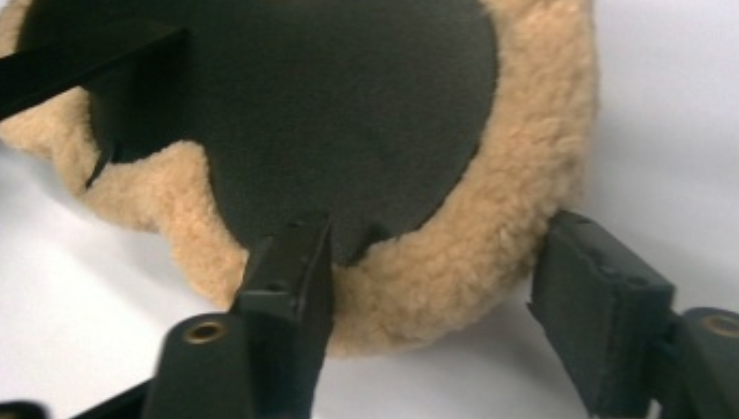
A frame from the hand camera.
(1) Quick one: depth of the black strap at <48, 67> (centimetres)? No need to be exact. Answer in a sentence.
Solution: The camera is separated from the black strap at <48, 67> by 14 cm.
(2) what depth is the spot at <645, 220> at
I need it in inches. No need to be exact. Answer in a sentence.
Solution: The spot at <645, 220> sits 5 in from the camera.
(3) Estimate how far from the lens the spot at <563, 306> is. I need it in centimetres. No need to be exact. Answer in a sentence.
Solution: The spot at <563, 306> appears at a camera distance of 8 cm.
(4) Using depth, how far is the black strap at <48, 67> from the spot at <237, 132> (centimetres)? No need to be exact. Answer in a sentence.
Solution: The actual distance between the black strap at <48, 67> and the spot at <237, 132> is close to 6 cm.
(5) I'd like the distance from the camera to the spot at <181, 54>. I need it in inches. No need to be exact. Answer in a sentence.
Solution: The spot at <181, 54> appears at a camera distance of 7 in.
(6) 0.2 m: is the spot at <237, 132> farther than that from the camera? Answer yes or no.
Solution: no
